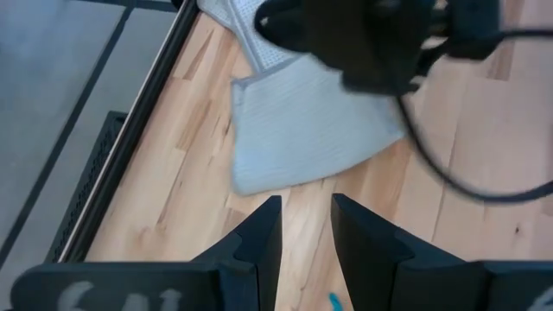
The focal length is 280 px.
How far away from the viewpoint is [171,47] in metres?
0.48

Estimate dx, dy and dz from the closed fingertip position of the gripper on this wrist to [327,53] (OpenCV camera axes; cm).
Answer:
(1.7, -7.8, 4.7)

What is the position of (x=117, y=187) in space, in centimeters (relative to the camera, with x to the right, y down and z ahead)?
(-25.8, 4.7, 44.3)

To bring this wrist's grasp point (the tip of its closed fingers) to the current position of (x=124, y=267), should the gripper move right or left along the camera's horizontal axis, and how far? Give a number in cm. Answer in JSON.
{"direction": "left", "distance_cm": 3.0}

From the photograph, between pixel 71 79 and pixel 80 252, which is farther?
pixel 71 79

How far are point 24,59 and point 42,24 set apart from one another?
0.30 metres

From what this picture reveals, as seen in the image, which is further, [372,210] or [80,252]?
[80,252]

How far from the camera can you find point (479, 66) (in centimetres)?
35.8

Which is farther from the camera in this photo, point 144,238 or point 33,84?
point 33,84

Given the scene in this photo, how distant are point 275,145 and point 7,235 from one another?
2010 mm

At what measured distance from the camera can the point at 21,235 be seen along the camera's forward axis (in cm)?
156.4

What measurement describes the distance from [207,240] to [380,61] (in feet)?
1.06

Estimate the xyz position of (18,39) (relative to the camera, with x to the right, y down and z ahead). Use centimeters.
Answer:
(-198.2, -90.5, 211.1)

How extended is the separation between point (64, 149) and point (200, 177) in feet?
5.66

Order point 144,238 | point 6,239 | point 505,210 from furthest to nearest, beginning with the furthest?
point 6,239, point 144,238, point 505,210

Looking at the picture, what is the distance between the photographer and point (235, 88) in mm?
442

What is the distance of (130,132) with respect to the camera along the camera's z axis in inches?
17.78

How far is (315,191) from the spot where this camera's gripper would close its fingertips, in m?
0.26

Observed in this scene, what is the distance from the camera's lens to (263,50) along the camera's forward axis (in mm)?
444

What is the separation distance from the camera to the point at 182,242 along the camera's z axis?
38.9 cm

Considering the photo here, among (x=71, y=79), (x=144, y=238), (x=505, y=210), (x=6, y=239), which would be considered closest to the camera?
(x=505, y=210)

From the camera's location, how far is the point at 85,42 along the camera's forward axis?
6.257 ft

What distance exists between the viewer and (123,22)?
1.87 metres

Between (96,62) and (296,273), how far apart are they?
2.06m

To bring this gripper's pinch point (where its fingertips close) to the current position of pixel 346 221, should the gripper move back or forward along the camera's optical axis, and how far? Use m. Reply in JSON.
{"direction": "back", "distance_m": 0.024}

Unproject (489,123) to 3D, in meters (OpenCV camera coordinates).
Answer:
(0.255, -0.043, 0.336)

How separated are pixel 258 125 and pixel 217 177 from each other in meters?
0.10
